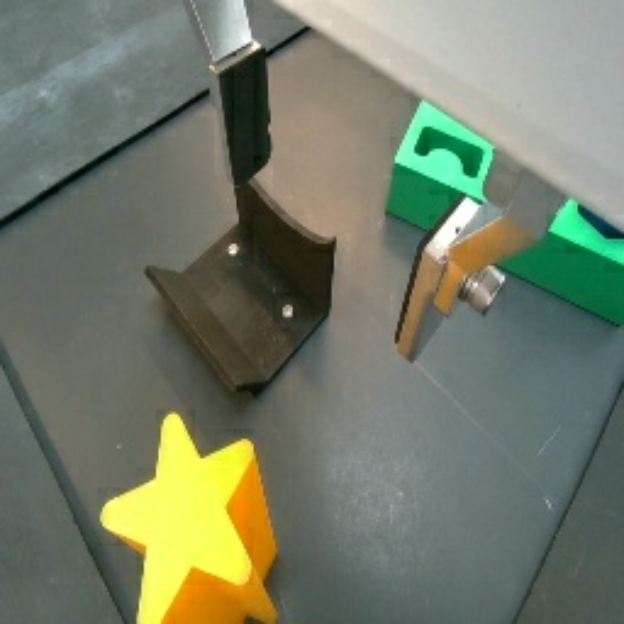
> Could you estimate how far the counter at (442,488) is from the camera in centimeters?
From the viewpoint of this photo, the counter at (442,488) is 27.9 centimetres away.
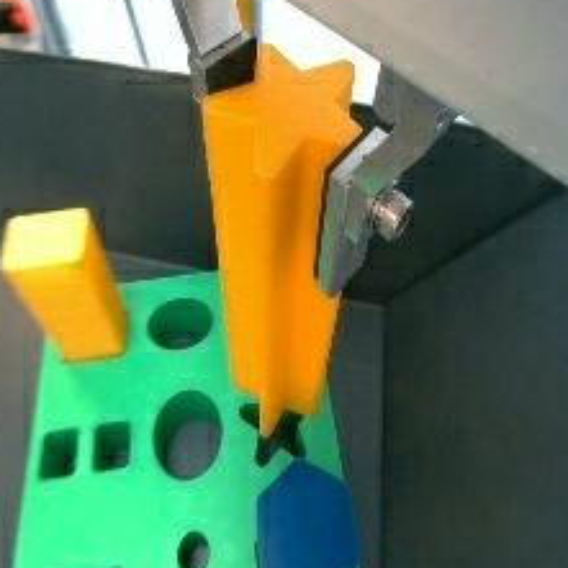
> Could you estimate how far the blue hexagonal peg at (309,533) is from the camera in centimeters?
From the viewpoint of this photo, the blue hexagonal peg at (309,533) is 18.2 centimetres away.
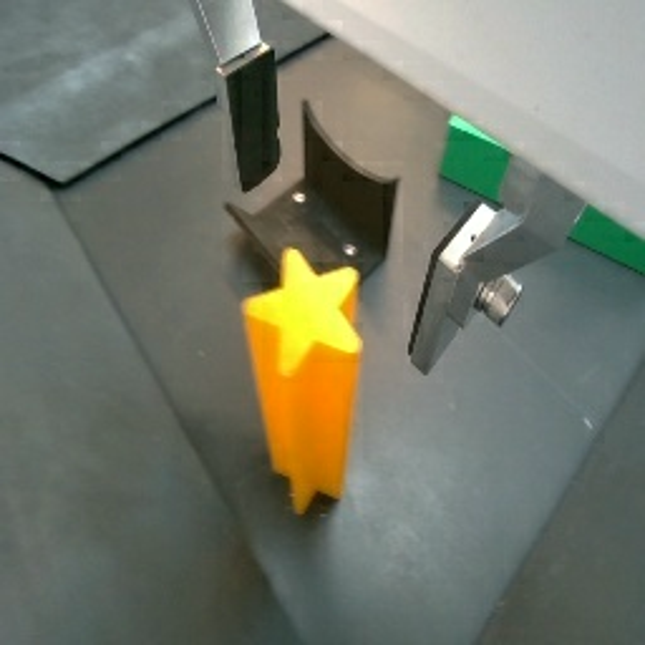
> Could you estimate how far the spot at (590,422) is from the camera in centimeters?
From the viewpoint of this photo, the spot at (590,422) is 31.3 centimetres away.
